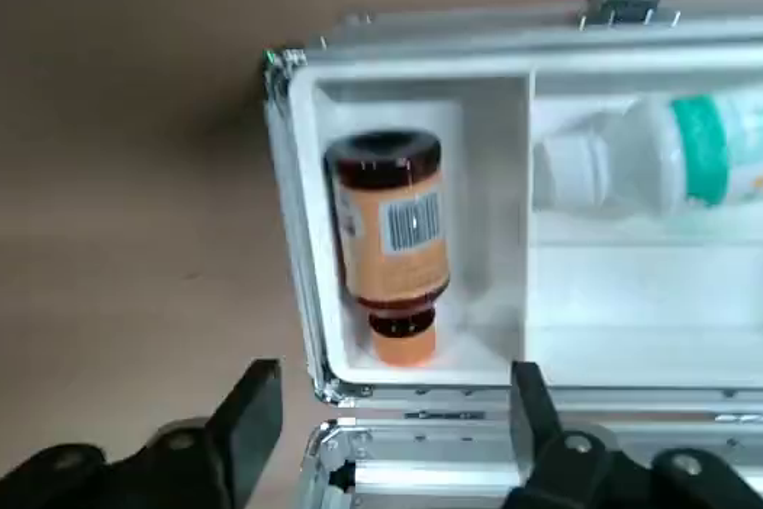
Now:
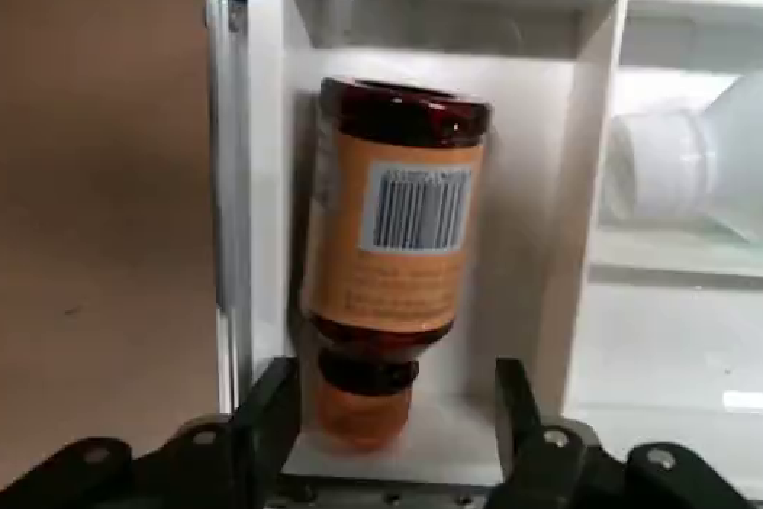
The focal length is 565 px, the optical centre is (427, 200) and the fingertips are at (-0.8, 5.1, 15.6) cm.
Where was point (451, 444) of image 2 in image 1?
[463, 357]
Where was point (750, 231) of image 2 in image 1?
[638, 212]
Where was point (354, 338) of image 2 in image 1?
[390, 306]
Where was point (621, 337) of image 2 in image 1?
[566, 279]
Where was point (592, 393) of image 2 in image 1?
[558, 318]
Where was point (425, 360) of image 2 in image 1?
[438, 304]
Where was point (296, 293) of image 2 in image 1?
[344, 279]
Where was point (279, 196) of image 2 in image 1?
[322, 209]
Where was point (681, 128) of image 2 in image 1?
[581, 150]
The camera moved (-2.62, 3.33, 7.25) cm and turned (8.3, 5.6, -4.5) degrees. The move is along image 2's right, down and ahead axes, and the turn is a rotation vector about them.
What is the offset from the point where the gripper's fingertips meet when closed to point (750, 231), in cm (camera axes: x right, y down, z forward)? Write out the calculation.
In image 1: (638, 212)
Lens distortion: small
With the camera's turn undone = (638, 212) rotated by (-8.3, -5.6, 4.5) degrees = (575, 307)
Disparity in x = 575 − 750 = -175 px
Pixels from centre = 575 − 427 = 148 px
Depth = (focal length × move right − pixels from centre × move ahead) ÷ disparity = (565 × (-2.62) − 148 × 7.25) ÷ (-175) = (-1480.3 − 1073) ÷ (-175) = -2553.3 ÷ (-175) = 14.6 cm
Right of the camera = (x − centre x) × depth ÷ focal length = (750 − 427) × 14.6 ÷ 565 = 8.3 cm
Down from the camera = (y − centre y) × depth ÷ focal length = (231 − 200) × 14.6 ÷ 565 = 0.8 cm
From the fingertips = (right, down, depth) − fingertips = (8.3, 0.8, 14.6) − (-0.8, 5.1, 15.6) = (9.1, -4.3, -1.0) cm
Between the fingers? no
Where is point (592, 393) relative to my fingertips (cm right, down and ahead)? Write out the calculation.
In image 1: (558, 318)
Lens distortion: small
With the camera's turn undone = (558, 318) rotated by (-8.3, -5.6, 4.5) degrees = (492, 412)
Disparity in x = 492 − 592 = -100 px
Pixels from centre = 492 − 427 = 65 px
Depth = (focal length × move right − pixels from centre × move ahead) ÷ disparity = (565 × (-2.62) − 65 × 7.25) ÷ (-100) = (-1480.3 − 471.25) ÷ (-100) = -1951.55 ÷ (-100) = 19.5 cm
Right of the camera = (x − centre x) × depth ÷ focal length = (592 − 427) × 19.5 ÷ 565 = 5.7 cm
Down from the camera = (y − centre y) × depth ÷ focal length = (393 − 200) × 19.5 ÷ 565 = 6.7 cm
From the fingertips = (right, down, depth) − fingertips = (5.7, 6.7, 19.5) − (-0.8, 5.1, 15.6) = (6.5, 1.6, 3.9) cm
Between the fingers? no
